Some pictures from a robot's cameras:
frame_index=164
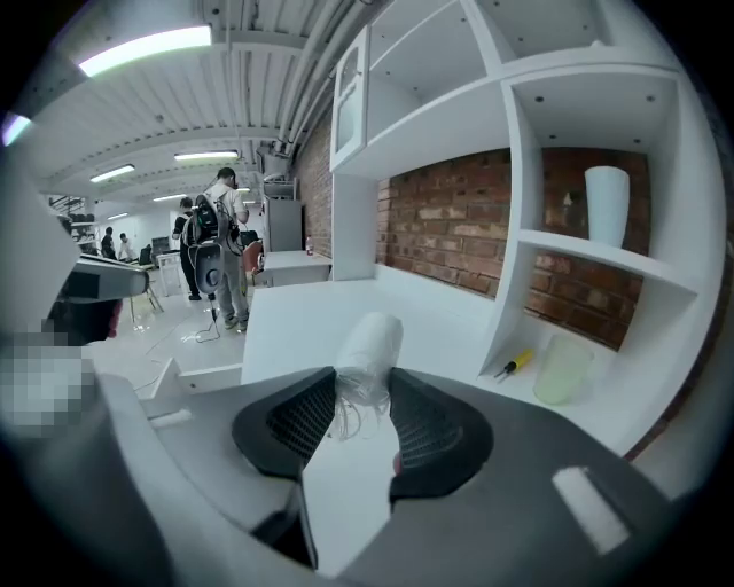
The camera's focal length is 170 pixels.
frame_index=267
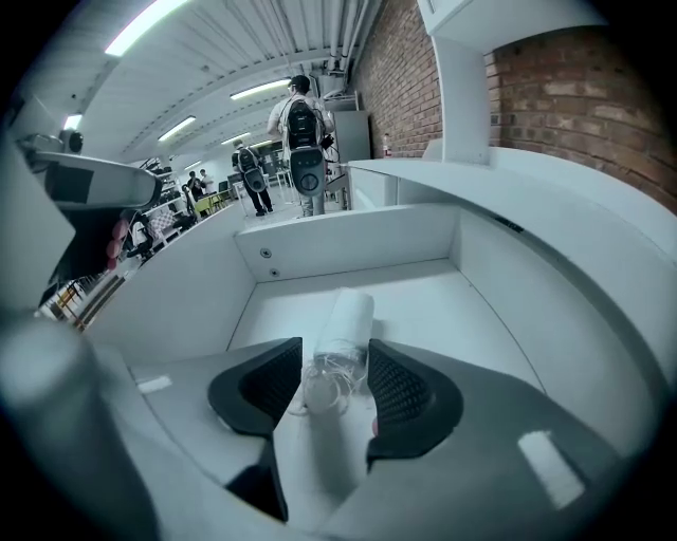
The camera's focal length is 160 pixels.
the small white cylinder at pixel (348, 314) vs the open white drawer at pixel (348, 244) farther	The open white drawer
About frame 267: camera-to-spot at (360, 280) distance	20 cm
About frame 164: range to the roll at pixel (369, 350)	10 cm
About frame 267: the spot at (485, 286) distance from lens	14 cm
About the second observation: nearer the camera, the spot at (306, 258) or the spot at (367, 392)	The spot at (367, 392)
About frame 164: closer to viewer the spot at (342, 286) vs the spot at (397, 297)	The spot at (397, 297)
